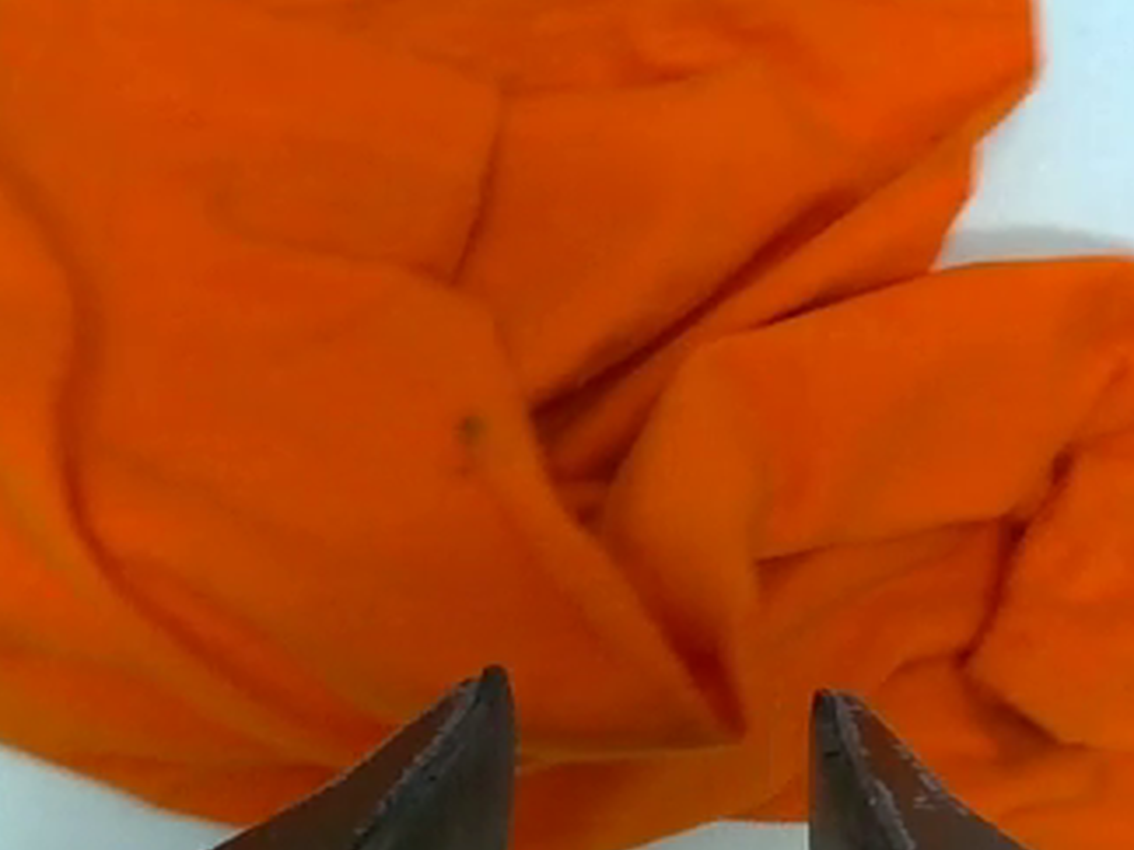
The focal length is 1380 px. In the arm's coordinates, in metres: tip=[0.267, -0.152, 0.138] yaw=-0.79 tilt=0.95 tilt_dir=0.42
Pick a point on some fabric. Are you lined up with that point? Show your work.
Fabric: at (253, 313)
Spot straight below the gripper: (425, 638)
Gap right in the image ≈ -0.028 m
Gap up in the image ≈ 0.057 m
Image right, in the arm's axes = (cos(yaw), sin(yaw)) = (cos(-0.79), sin(-0.79)) = (0.704, -0.710)
Image up, in the arm's axes = (-sin(yaw), cos(yaw)) = (0.710, 0.704)
Move = gap right * image right + gap up * image up = -0.028 * (0.704, -0.710) + 0.057 * (0.710, 0.704) = (0.021, 0.060) m
New position = tip + move = (0.267, -0.152) + (0.021, 0.060) = (0.288, -0.092) m
Length of the move = sqrt(0.021^2 + 0.060^2) = 0.064 m
Lined up (within 0.02 m)? 0.064 >= 0.02, so no
